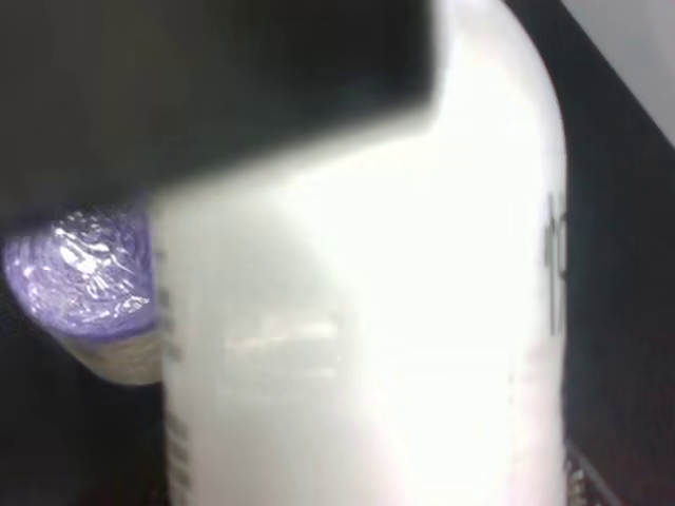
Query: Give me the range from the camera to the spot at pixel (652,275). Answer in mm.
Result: 414 mm.
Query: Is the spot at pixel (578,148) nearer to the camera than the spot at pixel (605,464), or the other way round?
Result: The spot at pixel (605,464).
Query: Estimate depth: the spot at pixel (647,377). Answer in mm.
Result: 385 mm.
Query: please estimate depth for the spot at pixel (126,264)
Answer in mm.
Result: 213 mm.
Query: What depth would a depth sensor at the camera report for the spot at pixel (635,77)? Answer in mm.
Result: 472 mm.
